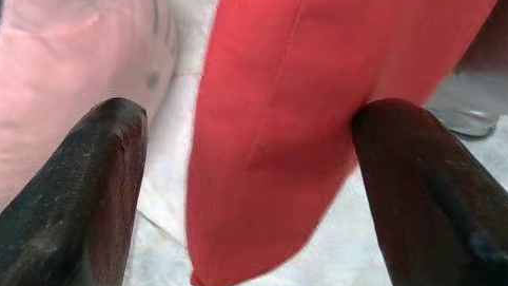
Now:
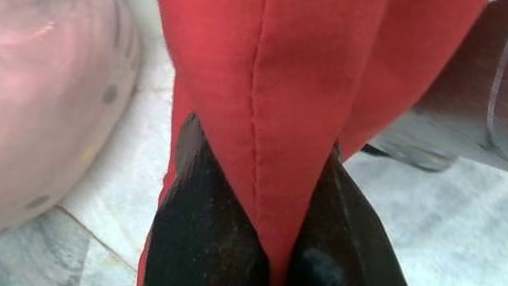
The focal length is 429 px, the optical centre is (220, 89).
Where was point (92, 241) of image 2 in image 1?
[141, 220]
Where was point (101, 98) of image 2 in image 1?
[144, 84]
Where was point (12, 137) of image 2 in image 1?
[66, 123]
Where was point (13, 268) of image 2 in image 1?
hidden
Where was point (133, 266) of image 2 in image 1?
[181, 242]
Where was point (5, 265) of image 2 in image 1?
hidden
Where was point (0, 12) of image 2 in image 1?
[51, 6]
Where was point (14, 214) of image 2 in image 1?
hidden
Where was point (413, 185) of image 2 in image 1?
hidden
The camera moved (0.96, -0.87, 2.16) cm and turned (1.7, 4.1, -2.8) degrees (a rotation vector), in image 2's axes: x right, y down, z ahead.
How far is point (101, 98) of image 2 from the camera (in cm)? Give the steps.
In image 1: (144, 84)
Lens distortion: small
Without the rotation = (144, 84) rotated by (-1.7, -4.1, 2.8) degrees = (112, 92)
Disparity in x = 112 - 101 = 11 px
Pixels from centre = 112 - 220 = -108 px
Depth = (focal length × move right - pixels from centre × move ahead) / disparity = (429 × 0.96 - (-108) × 2.16) / 11 = (411.84 - (-233.28)) / 11 = 645.12 / 11 = 58.6 cm
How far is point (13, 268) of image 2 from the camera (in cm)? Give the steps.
In image 1: hidden, so can't triangulate
Depth ≈ 74.5 cm
